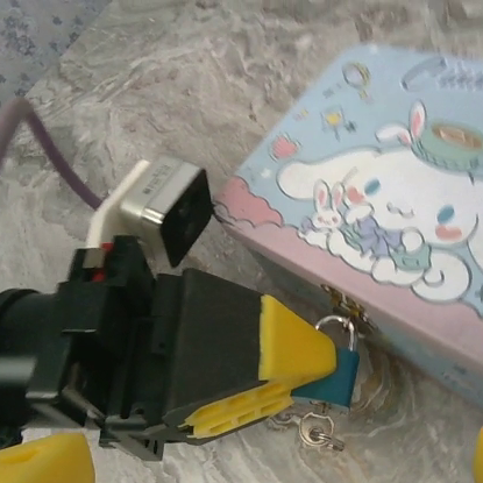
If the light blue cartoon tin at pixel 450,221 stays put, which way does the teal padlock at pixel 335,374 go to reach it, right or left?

right

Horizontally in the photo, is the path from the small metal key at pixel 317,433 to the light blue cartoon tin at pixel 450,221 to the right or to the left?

right

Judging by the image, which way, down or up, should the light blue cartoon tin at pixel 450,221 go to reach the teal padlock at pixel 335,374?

down

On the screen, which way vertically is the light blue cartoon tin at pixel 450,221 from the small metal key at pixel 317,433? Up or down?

up

